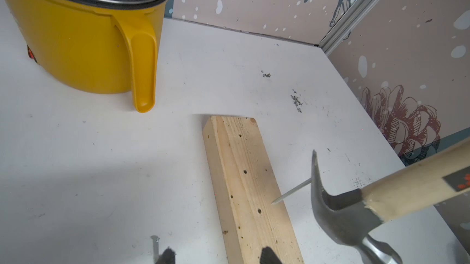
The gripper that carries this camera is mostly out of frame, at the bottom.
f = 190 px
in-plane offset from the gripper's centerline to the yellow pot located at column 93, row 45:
126mm left, 94mm up
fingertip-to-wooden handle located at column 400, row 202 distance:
158mm
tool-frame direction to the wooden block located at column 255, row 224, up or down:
down
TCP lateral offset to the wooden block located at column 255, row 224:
44mm right
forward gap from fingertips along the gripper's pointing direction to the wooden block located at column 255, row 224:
92mm
